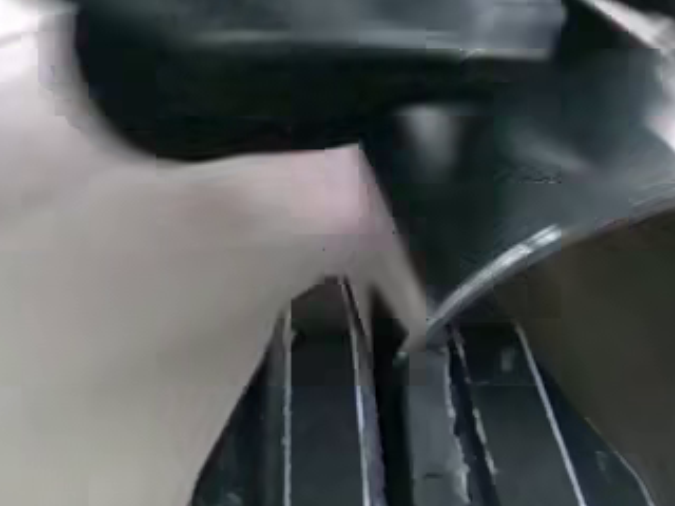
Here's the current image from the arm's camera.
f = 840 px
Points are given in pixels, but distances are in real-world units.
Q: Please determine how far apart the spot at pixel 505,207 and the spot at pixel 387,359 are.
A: 1.8 cm
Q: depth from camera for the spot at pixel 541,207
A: 7.4 cm
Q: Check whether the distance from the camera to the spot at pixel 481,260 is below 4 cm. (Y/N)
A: N
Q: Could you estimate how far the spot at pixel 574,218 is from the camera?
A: 7.2 cm
